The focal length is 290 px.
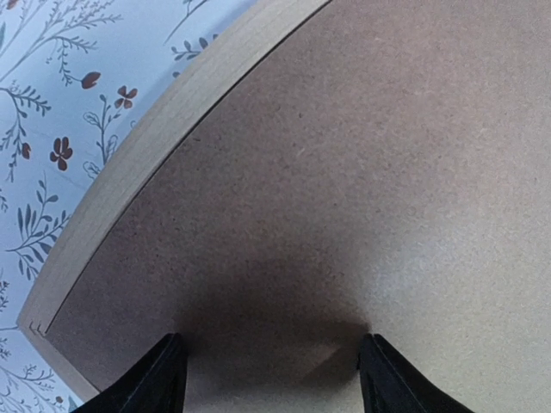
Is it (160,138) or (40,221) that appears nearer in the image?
(160,138)

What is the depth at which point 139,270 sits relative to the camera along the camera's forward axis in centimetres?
9.3

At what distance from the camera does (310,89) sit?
0.284 feet

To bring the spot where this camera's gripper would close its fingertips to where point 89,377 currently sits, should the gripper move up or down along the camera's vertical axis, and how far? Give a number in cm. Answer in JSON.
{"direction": "down", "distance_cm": 2.6}

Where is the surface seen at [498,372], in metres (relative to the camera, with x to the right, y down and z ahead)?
(0.101, 0.076, 0.089)

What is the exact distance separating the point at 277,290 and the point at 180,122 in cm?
6.3

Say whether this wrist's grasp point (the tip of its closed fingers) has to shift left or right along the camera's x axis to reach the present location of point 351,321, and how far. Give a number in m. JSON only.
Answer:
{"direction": "right", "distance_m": 0.026}

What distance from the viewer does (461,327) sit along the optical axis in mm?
89

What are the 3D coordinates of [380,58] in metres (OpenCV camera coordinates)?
(0.036, -0.048, 0.085)

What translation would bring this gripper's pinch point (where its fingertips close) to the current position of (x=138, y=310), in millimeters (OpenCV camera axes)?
(-49, -13, 0)

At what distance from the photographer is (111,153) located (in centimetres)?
11.8

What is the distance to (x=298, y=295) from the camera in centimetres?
9.1

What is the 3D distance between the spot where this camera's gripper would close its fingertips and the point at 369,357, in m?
0.03

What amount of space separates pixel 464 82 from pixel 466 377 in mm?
118

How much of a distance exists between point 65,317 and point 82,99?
0.10 meters

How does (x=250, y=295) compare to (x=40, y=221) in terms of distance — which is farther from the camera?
(x=40, y=221)

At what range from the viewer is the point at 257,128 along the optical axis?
3.45 inches

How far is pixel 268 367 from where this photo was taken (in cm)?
9.4

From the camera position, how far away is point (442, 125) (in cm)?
8.5

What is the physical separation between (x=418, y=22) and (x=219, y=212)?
0.10 m

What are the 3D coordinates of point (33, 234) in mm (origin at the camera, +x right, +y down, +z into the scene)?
(-132, 17, 123)

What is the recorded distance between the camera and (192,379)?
0.10 metres

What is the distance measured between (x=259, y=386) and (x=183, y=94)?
10.7 cm

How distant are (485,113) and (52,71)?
8.11 inches

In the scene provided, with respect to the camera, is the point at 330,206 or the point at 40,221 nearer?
the point at 330,206
